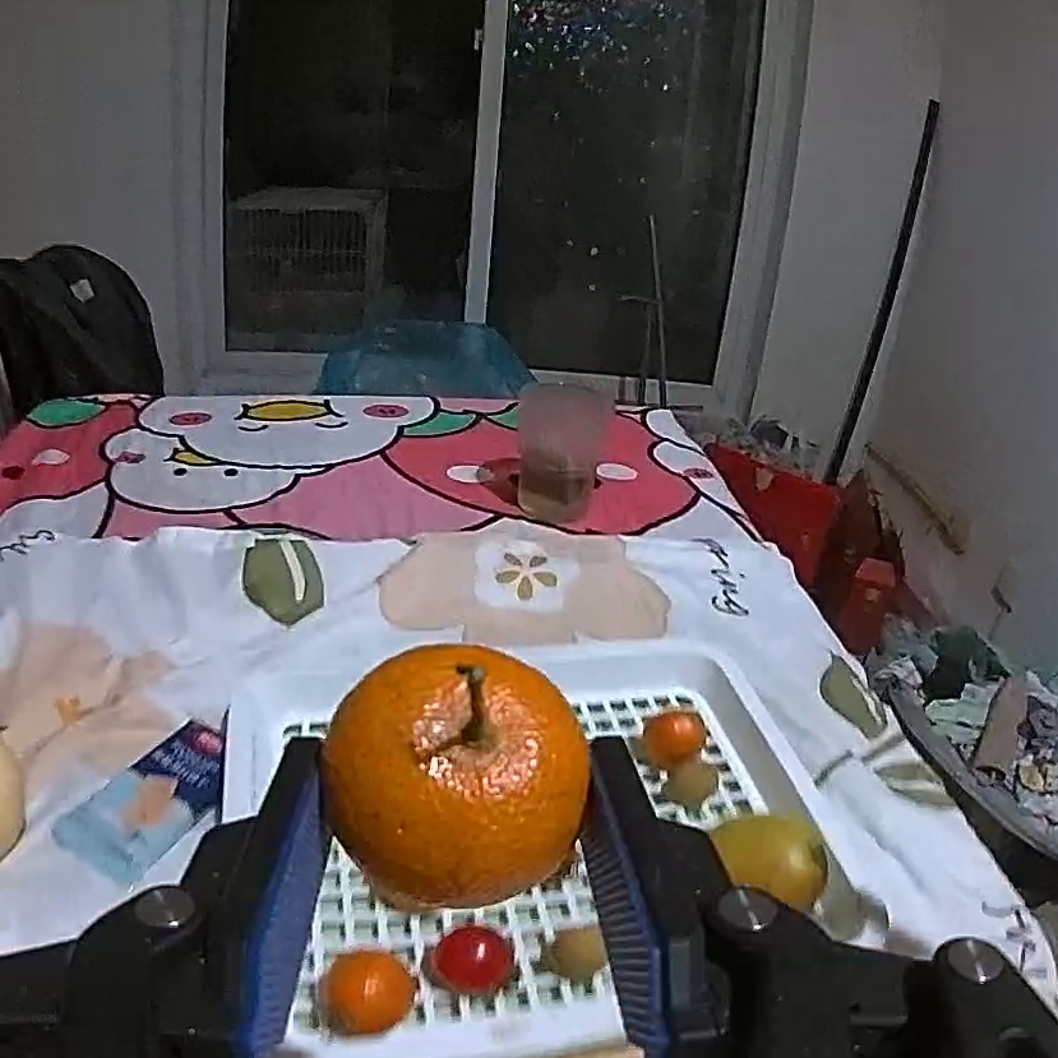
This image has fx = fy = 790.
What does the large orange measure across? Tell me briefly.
Around 3.8 cm across.
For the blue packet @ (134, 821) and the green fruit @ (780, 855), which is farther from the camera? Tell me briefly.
It's the blue packet.
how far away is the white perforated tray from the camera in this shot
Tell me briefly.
It's roughly 28.2 cm from the lens.
